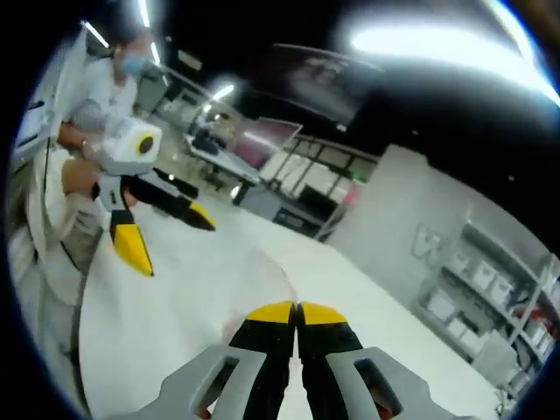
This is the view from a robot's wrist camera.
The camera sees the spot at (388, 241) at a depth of 2.427 meters.
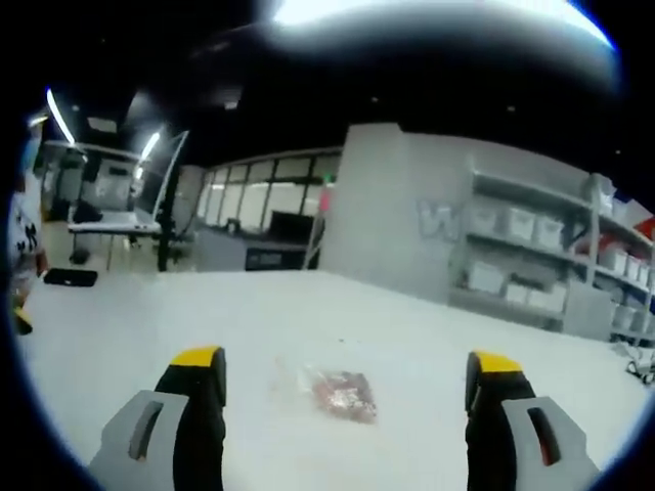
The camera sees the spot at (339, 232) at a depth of 2.730 meters.
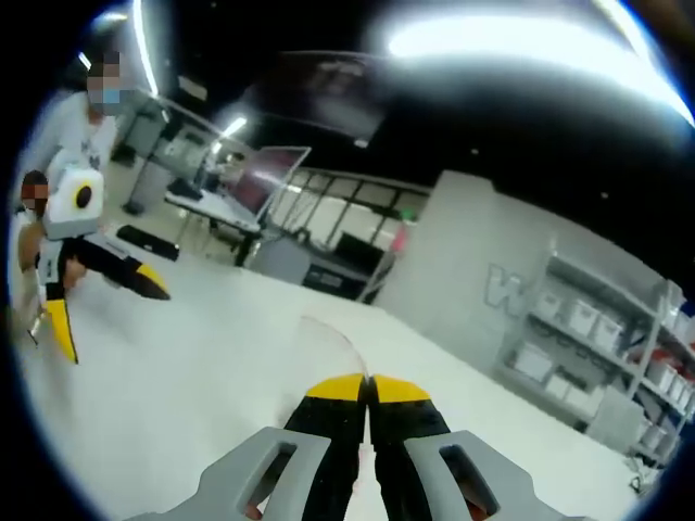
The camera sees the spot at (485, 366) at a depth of 2.109 meters.
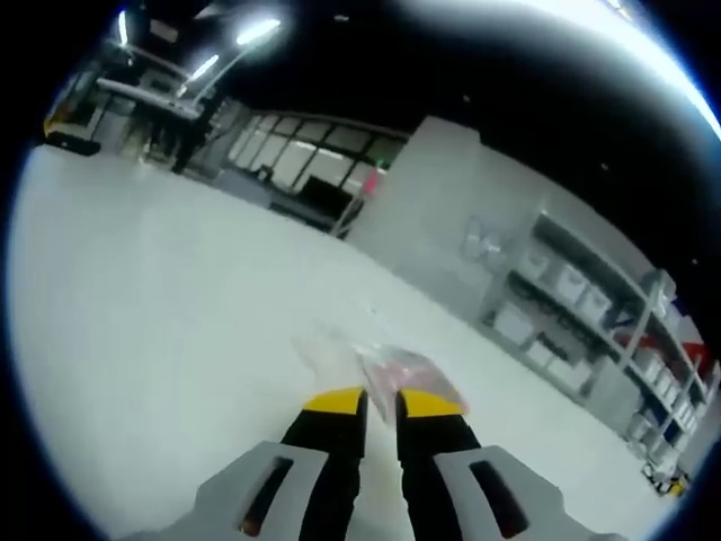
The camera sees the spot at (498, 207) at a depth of 2.296 meters.
